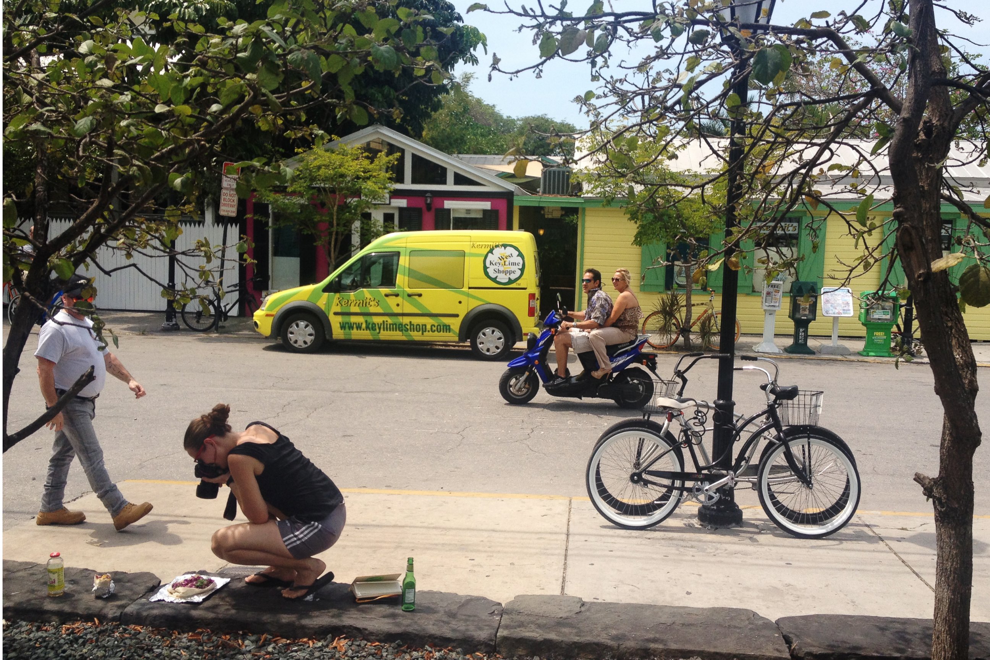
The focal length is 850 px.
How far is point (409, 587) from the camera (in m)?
4.031
